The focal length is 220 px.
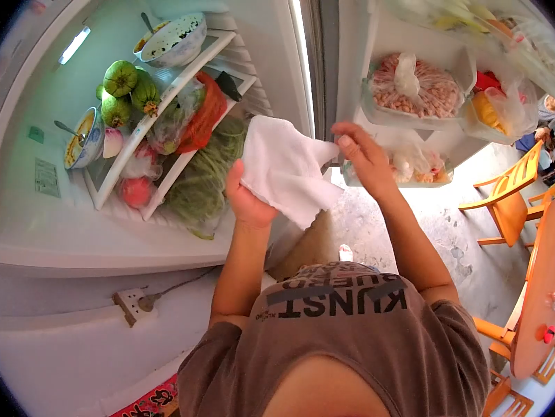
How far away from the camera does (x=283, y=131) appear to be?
0.272 metres

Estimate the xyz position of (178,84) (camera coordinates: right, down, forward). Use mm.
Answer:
(-175, -218, 302)

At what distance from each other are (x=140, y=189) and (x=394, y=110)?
0.497m

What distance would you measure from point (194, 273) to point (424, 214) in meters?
1.560

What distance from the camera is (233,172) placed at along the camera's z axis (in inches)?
11.22

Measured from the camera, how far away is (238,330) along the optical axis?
0.268m

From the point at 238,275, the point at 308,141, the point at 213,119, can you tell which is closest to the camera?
the point at 308,141

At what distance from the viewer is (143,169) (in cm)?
36.5

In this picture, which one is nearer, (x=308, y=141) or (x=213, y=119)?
(x=308, y=141)

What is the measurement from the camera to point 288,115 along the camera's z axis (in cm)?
55.3

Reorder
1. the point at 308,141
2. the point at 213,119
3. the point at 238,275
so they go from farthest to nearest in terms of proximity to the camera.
the point at 213,119, the point at 238,275, the point at 308,141

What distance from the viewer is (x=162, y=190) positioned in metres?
0.430

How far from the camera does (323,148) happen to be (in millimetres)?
296

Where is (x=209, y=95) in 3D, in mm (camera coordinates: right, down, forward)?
(-143, -235, 387)

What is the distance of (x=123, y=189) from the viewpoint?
0.384m

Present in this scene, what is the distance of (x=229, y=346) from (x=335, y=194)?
0.833 ft

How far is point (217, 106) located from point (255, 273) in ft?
1.117

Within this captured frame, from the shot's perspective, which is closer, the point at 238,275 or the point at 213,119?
the point at 238,275

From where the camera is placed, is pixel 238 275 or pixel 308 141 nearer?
pixel 308 141

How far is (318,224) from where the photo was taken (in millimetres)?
1462

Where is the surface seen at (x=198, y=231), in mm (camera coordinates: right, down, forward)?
(-233, 67, 597)

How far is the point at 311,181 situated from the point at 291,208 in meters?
0.053

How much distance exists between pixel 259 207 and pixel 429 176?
61.5 centimetres
